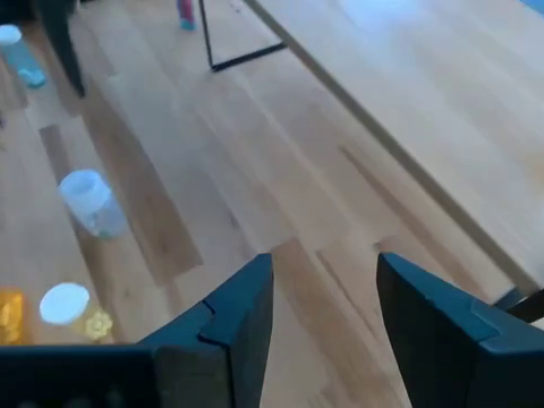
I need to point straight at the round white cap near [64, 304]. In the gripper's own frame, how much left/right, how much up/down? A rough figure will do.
left by 6 inches, down by 3 inches
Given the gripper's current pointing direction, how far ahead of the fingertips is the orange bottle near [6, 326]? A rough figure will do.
5 inches
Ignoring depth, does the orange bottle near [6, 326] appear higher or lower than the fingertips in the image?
lower
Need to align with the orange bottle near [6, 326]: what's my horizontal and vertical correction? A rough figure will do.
left by 9 inches, down by 5 inches
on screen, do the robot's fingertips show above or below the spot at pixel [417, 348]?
above
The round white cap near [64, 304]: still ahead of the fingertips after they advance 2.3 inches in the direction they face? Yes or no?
yes
